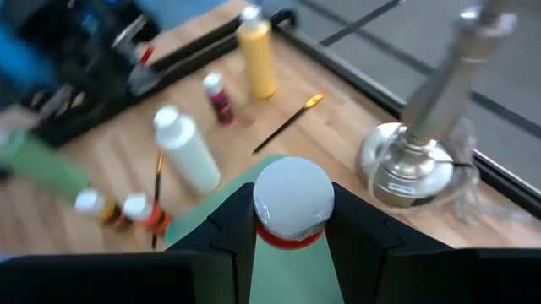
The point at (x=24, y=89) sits 304 mm from the camera.
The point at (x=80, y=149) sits 510 mm from the camera.
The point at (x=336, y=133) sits 470 mm from the camera.
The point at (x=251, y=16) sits 412 mm from the camera.
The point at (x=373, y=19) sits 2037 mm from the camera.
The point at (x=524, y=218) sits 343 mm from the camera.
